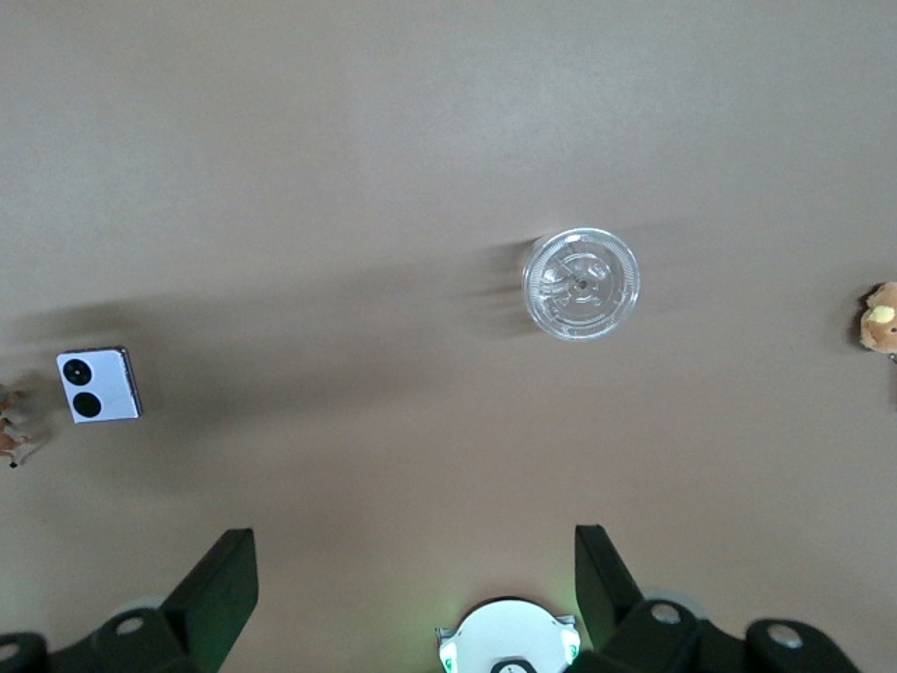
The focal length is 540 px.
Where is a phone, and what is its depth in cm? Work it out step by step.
Position in the image: (98, 386)
Edge pixels: (90, 350), (107, 421)
Size in the image = sqrt((107 - 90)^2 + (421 - 350)^2) = 73 px
Actual size: about 8.5 cm
Depth = focal length * actual size / size in the image = 540 * 8.5 / 73 = 62.9 cm
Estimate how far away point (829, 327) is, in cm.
61.3
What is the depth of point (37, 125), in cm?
55.2
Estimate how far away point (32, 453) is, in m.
0.65
